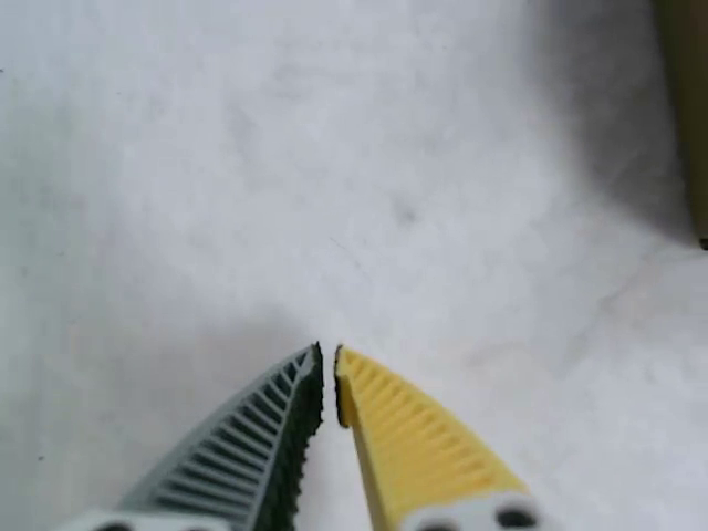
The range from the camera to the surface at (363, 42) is 7.4 inches.
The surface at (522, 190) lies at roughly 6.8 inches from the camera.
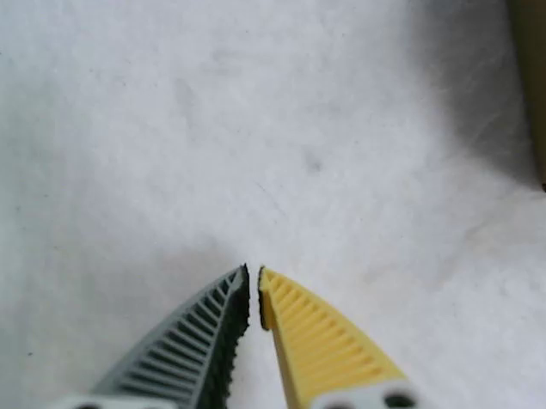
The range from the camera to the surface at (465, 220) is 6.7 inches.
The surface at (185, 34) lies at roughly 7.4 inches from the camera.
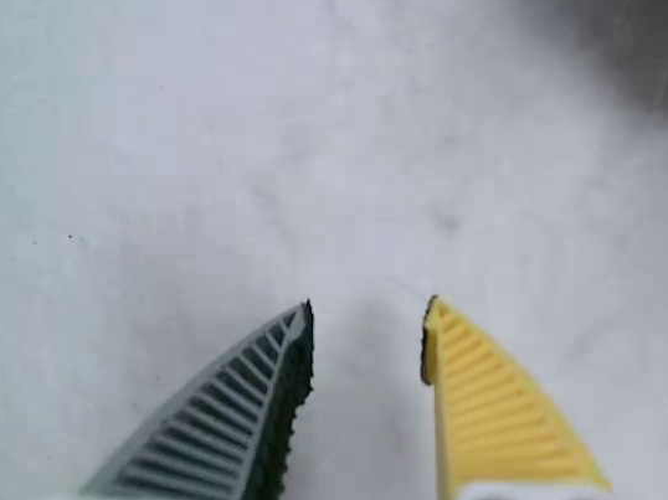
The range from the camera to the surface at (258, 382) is 4.2 inches.
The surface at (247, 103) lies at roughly 8.8 inches from the camera.
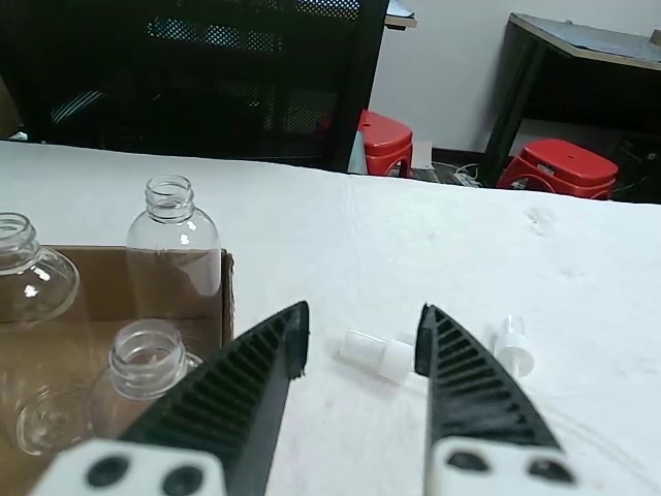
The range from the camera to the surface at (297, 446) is 10.1 inches.
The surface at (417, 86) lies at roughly 80.9 inches from the camera.
